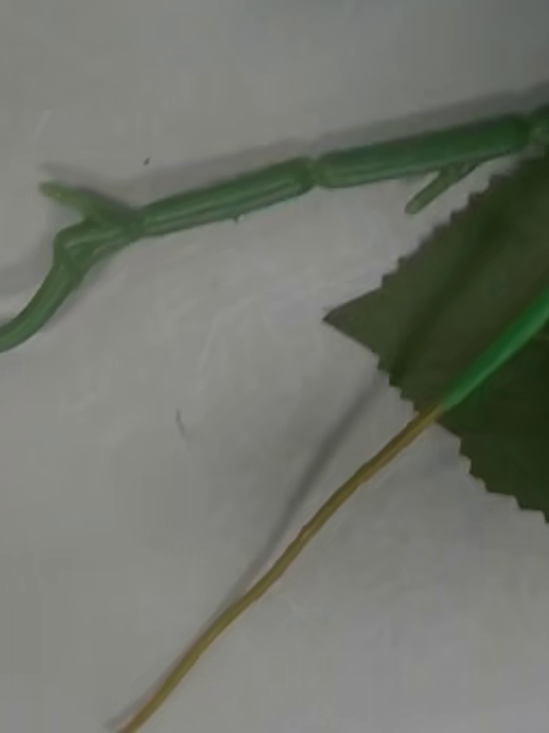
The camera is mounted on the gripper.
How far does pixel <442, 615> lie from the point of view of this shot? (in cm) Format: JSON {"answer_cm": 20.1}
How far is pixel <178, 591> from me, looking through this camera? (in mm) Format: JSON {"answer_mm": 199}
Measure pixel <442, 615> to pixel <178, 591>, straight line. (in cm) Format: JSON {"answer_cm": 6.3}
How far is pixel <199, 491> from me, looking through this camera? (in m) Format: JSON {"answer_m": 0.179}
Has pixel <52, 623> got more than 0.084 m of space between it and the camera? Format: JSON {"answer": true}
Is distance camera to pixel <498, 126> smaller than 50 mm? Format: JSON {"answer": false}
